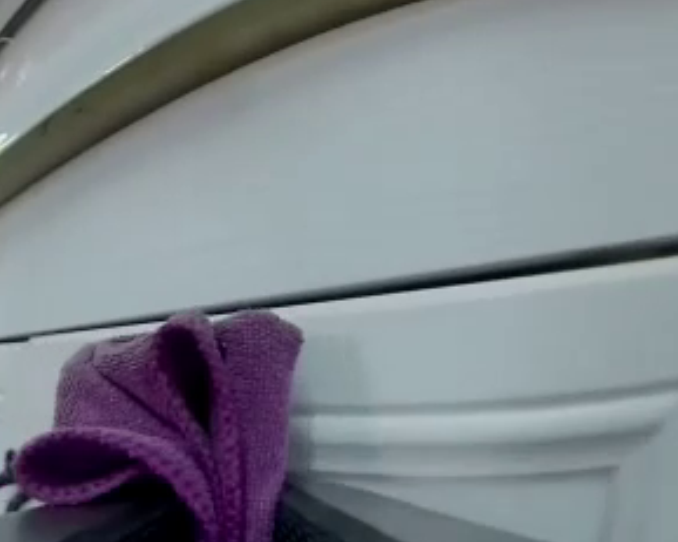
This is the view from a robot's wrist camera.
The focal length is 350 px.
- which of the spot at column 73, row 463 and the spot at column 158, row 205 does the camera see from farther away
= spot at column 158, row 205
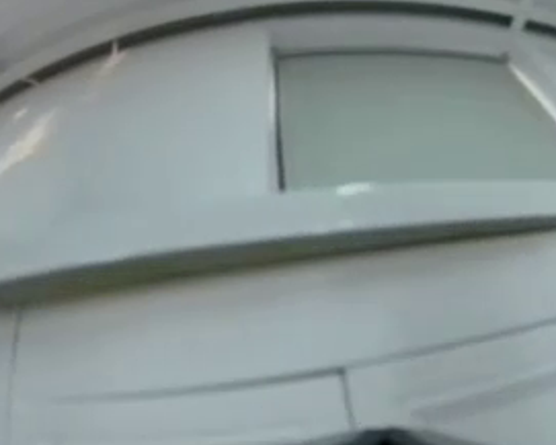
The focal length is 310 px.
- which of the spot at column 407, row 169 and the spot at column 286, row 214 does the camera see from farther away
= spot at column 407, row 169
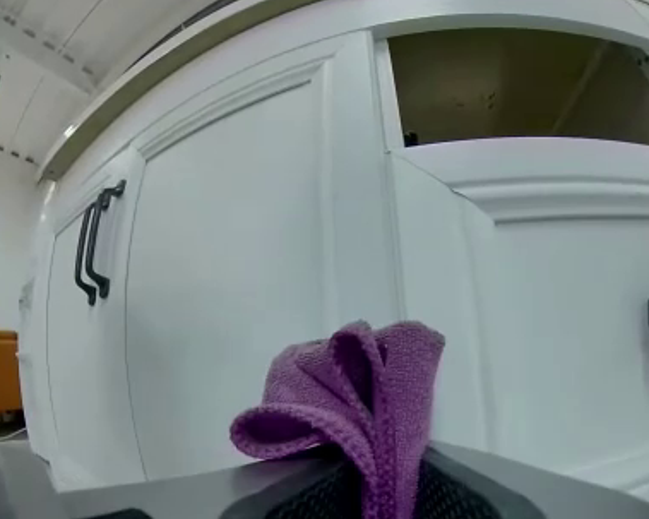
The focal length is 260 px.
- which of the spot at column 504, row 163 and the spot at column 314, row 264 does the camera see from farther away
= spot at column 314, row 264
